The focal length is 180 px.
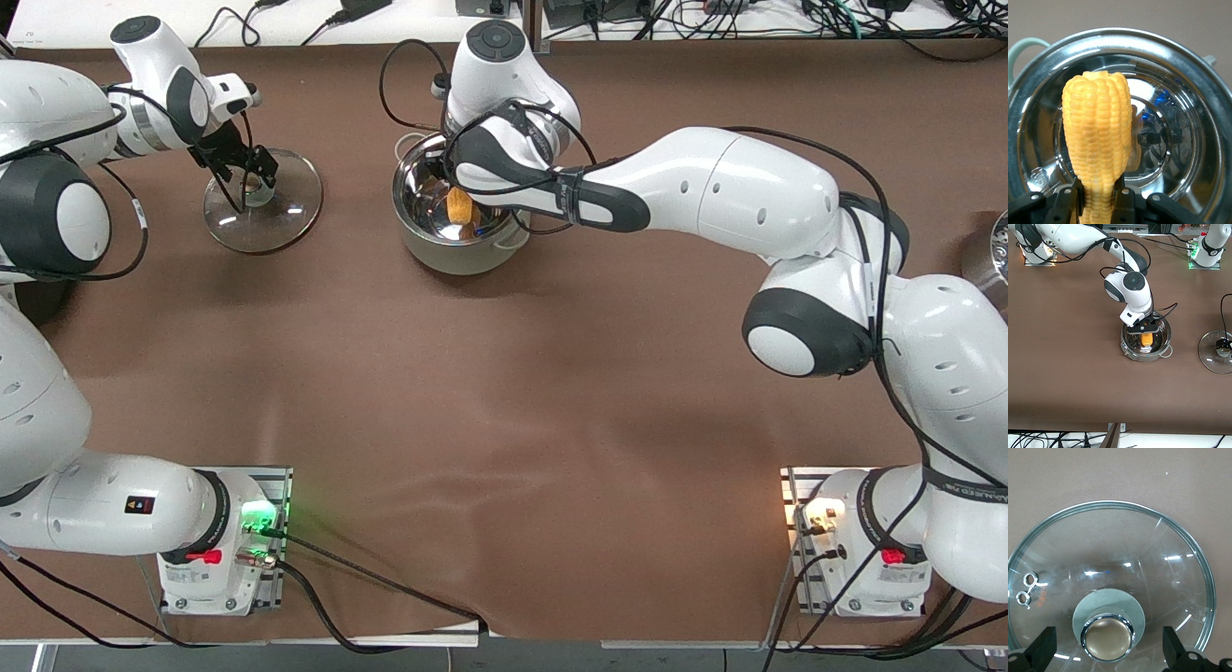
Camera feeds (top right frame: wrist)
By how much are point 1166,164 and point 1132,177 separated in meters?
0.054

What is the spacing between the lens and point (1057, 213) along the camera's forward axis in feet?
0.293

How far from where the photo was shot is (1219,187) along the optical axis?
6.37 inches

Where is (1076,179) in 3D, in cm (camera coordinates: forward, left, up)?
(13.2, 3.2, -5.0)

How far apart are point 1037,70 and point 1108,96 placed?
0.103 m

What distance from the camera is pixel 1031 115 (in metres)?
0.200

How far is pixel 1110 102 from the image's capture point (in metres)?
0.112

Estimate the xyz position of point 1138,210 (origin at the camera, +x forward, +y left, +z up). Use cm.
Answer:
(10.6, -1.1, -5.8)

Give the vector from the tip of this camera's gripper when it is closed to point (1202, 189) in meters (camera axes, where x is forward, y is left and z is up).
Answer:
(0.023, -0.100, -0.019)

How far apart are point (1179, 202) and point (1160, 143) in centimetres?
7.6

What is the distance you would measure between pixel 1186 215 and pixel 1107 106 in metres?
0.074

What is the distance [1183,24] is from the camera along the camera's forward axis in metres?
0.270

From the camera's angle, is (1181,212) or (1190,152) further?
(1190,152)

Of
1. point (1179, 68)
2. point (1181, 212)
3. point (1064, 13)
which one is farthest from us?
point (1064, 13)

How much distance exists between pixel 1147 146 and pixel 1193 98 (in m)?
0.102

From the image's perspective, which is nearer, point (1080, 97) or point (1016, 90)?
point (1080, 97)

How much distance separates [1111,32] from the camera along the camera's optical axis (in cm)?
15.5

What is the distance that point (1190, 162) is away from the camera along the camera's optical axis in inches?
8.59

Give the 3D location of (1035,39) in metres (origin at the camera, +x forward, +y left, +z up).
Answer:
(0.185, 0.088, 0.076)

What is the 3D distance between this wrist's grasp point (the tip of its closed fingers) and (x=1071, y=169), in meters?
0.100

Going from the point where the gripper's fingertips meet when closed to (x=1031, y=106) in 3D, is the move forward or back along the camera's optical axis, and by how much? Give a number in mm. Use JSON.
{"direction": "forward", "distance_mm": 31}

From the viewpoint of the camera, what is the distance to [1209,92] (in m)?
0.146

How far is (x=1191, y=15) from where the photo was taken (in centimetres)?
26.7

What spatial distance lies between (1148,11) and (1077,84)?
0.752 ft

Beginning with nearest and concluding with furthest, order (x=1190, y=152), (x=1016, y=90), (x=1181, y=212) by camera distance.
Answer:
(x=1181, y=212) → (x=1016, y=90) → (x=1190, y=152)

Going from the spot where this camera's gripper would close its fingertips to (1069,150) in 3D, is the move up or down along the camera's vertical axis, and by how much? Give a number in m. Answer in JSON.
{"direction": "up", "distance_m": 0.034}

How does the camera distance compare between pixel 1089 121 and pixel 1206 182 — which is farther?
pixel 1206 182
